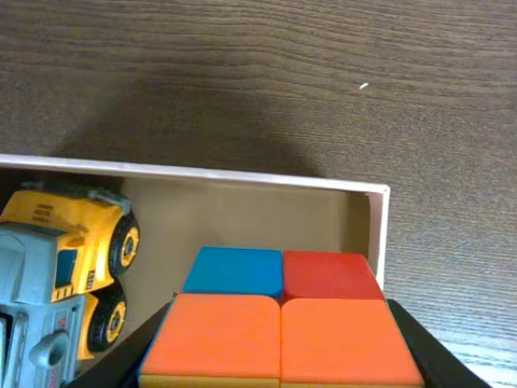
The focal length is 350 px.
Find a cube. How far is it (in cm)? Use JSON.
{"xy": [345, 348], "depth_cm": 6.9}
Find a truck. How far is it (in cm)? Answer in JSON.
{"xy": [39, 314], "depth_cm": 14.6}
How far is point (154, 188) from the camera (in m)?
0.21
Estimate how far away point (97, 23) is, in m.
0.21
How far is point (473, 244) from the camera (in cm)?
20.7
